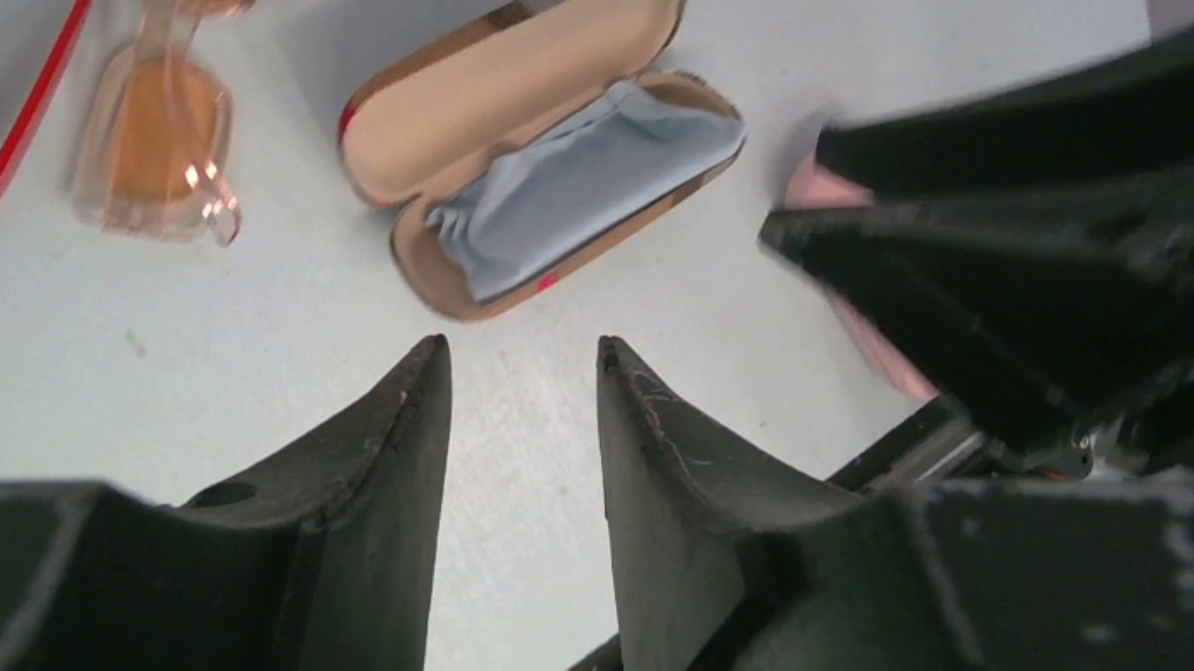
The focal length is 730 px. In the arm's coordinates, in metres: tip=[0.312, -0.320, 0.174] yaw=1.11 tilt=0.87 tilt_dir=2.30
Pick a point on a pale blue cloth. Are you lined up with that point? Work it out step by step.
Pale blue cloth: at (559, 189)
Where the gripper would land if it went straight down: (364, 276)
Error right in the picture ~ 0.075 m
Error up in the picture ~ 0.035 m
Picture right, in the arm's axes = (cos(yaw), sin(yaw)) = (cos(1.11), sin(1.11)) = (0.445, 0.896)
Picture up, in the arm's axes = (-sin(yaw), cos(yaw)) = (-0.896, 0.445)
Move = error right * picture right + error up * picture up = 0.075 * (0.445, 0.896) + 0.035 * (-0.896, 0.445) = (0.002, 0.083) m
New position = tip + move = (0.312, -0.320) + (0.002, 0.083) = (0.314, -0.237) m
Length of the move = sqrt(0.002**2 + 0.083**2) = 0.083 m
Lined up (within 0.02 m)? 0.083 >= 0.02, so no
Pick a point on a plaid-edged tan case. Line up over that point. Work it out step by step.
Plaid-edged tan case: at (469, 99)
Where the gripper would land if it went straight down: (364, 276)
Error right in the picture ~ 0.036 m
Error up in the picture ~ 0.069 m
Picture right, in the arm's axes = (cos(yaw), sin(yaw)) = (cos(1.11), sin(1.11)) = (0.445, 0.896)
Picture up, in the arm's axes = (-sin(yaw), cos(yaw)) = (-0.896, 0.445)
Move = error right * picture right + error up * picture up = 0.036 * (0.445, 0.896) + 0.069 * (-0.896, 0.445) = (-0.046, 0.063) m
New position = tip + move = (0.312, -0.320) + (-0.046, 0.063) = (0.266, -0.257) m
Length of the move = sqrt((-0.046)**2 + 0.063**2) = 0.078 m
Lined up before moving (within 0.02 m)? 0.078 >= 0.02, so no
